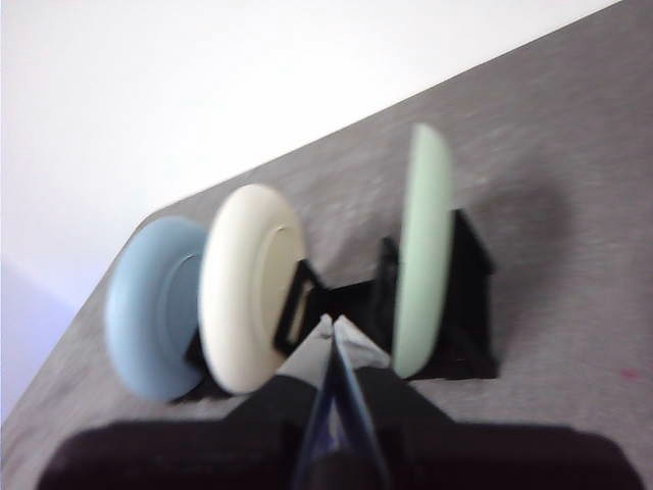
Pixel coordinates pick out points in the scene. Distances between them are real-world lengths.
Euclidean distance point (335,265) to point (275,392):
487 mm
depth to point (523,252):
425 mm
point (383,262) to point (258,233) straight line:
114 mm
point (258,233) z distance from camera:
390 mm
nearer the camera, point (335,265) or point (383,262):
Point (383,262)
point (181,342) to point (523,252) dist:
354 mm
